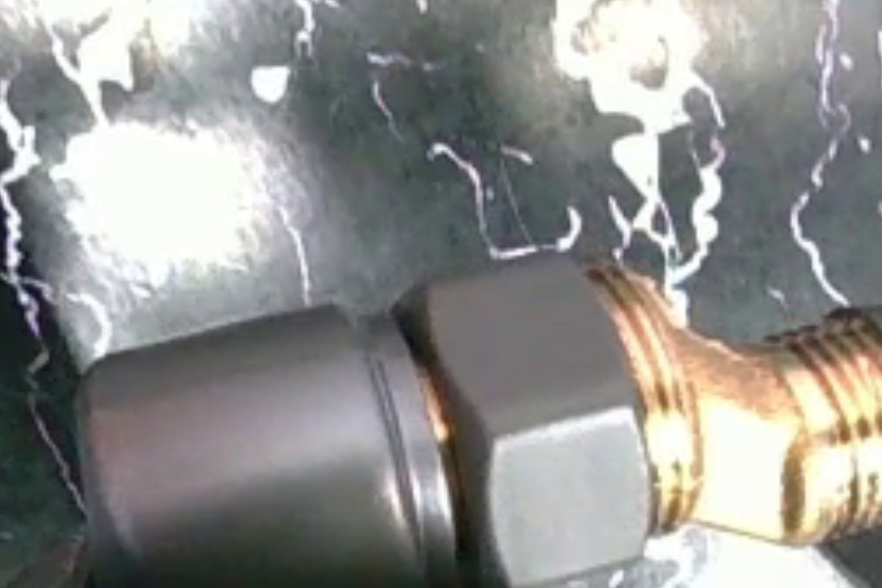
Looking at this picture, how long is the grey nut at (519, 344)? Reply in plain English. The true length of the grey nut at (519, 344), not its pixel size, is 2.6 cm.
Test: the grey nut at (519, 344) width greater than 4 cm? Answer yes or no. No.
